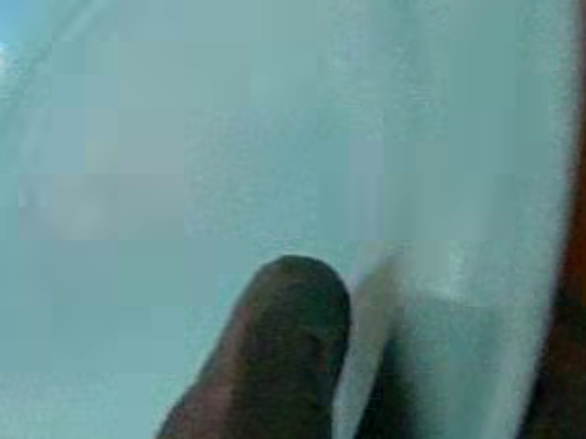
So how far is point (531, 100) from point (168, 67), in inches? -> 4.2 inches
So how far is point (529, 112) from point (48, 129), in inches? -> 6.0 inches
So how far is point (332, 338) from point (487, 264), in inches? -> 0.7 inches
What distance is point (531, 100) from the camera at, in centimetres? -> 6.7 centimetres
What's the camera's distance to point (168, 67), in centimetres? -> 16.3 centimetres
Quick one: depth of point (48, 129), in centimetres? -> 19.7 centimetres
